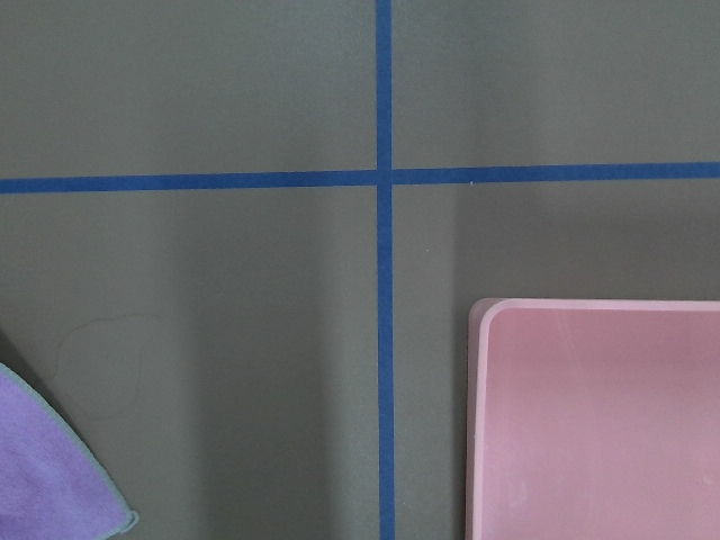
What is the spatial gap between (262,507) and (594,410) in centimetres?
23.2

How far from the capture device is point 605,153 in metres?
0.333

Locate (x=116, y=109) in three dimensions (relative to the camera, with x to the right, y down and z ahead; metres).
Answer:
(-0.166, -0.108, 0.353)

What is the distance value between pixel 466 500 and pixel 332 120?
0.261 meters

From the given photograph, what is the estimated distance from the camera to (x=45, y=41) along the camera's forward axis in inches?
13.95

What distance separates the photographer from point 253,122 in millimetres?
347

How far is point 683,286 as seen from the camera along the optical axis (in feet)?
1.091

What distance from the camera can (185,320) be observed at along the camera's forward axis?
0.356 metres

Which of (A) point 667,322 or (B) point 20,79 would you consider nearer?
(A) point 667,322

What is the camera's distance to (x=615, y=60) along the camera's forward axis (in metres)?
0.330

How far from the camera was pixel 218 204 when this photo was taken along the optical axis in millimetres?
351

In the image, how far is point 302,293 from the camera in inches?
13.78

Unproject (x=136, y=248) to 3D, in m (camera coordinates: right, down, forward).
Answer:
(-0.154, -0.014, 0.356)

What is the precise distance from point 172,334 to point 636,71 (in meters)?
0.350

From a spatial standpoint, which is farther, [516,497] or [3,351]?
[3,351]

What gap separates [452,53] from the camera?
1.105ft

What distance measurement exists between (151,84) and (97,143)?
5.5 centimetres

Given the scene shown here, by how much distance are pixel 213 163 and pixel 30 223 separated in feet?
0.446

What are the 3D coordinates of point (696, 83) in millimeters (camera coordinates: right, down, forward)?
(212, -117, 327)

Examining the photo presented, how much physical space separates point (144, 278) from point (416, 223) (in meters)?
0.189

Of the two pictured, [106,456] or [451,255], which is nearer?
[451,255]
